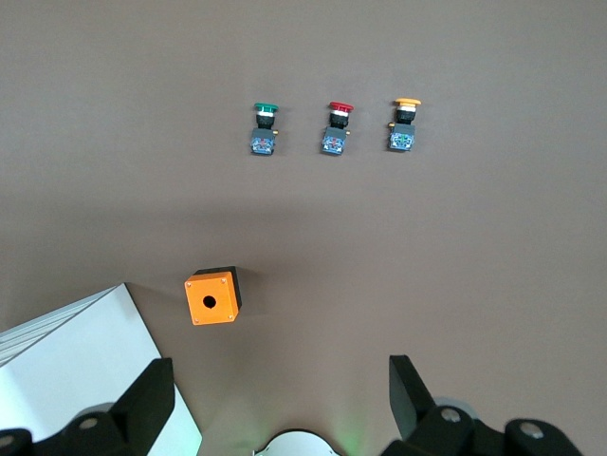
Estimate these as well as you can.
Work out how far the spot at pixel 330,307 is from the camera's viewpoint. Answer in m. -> 0.661
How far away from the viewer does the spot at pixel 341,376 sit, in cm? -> 69.0
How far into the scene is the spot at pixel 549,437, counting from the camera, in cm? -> 9.2
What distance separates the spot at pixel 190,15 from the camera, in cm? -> 57.0
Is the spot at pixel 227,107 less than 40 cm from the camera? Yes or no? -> No
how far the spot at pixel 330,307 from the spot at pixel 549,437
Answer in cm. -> 57.7
